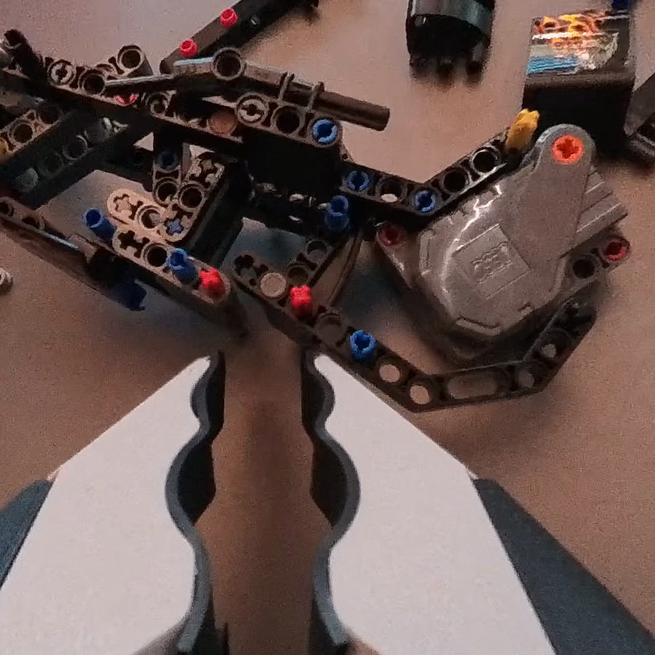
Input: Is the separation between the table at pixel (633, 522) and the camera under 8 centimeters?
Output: no
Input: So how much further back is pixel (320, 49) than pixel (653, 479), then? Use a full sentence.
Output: Seen from the camera, pixel (320, 49) lies further off than pixel (653, 479) by about 6.8 centimeters.
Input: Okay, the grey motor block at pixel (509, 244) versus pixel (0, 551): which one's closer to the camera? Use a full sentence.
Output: Of the grey motor block at pixel (509, 244) and pixel (0, 551), nearest the camera position is pixel (0, 551).
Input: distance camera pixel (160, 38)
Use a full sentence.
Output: Seen from the camera, pixel (160, 38) lies at a depth of 22.7 centimeters.
